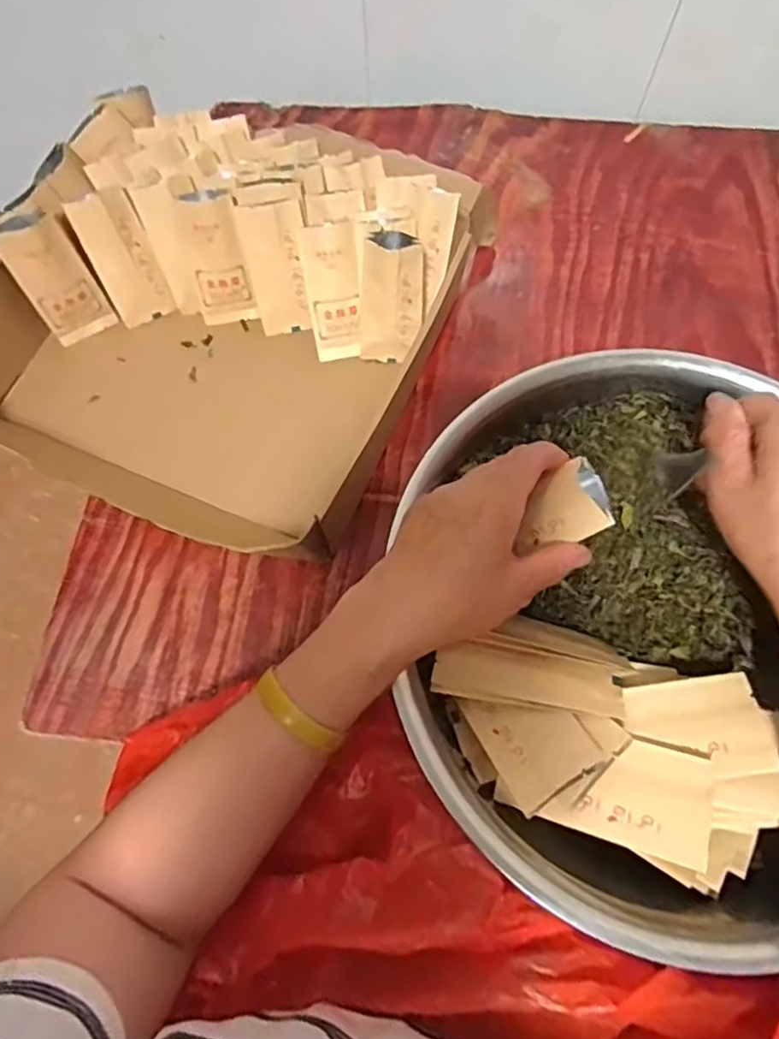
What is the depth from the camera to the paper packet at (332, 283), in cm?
52.5
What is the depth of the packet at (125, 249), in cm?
53.4
